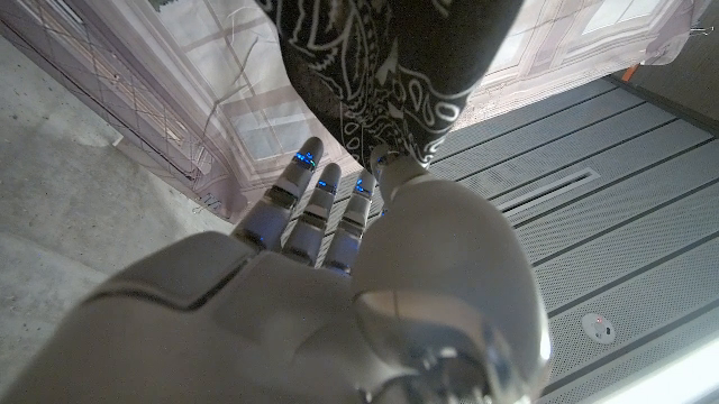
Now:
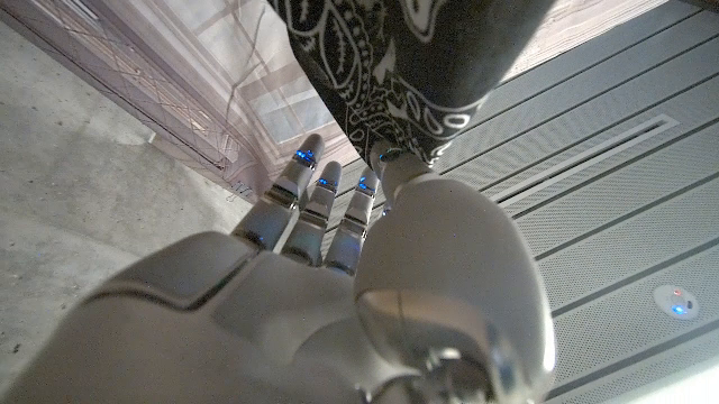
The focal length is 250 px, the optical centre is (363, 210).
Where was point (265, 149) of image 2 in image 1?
[241, 165]
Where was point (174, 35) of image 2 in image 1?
[162, 48]
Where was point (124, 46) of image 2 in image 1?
[106, 51]
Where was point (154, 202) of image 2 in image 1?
[112, 208]
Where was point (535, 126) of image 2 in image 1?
[487, 167]
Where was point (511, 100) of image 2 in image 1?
[471, 141]
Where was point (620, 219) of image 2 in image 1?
[557, 254]
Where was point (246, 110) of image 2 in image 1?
[226, 126]
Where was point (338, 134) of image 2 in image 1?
hidden
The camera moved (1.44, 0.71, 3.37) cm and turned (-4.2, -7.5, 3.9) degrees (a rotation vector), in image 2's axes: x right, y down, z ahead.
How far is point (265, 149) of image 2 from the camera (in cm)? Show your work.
Match in image 1: (241, 165)
Lens distortion: small
Without the rotation = (241, 165) rotated by (4.2, 7.5, -3.9) degrees = (275, 156)
Disparity in x = 275 - 265 = 10 px
Pixels from centre = 275 - 363 = -88 px
Depth = (focal length * move right - pixels from centre * move ahead) / disparity = (250 * 1.44 - (-88) * 3.37) / 10 = (360 - (-296.56)) / 10 = 656.56 / 10 = 65.7 cm
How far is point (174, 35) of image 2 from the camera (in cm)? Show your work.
Match in image 1: (162, 48)
Lens distortion: small, but non-square pixels can throw off triangulation
Depth by eye ~ 45.3 cm
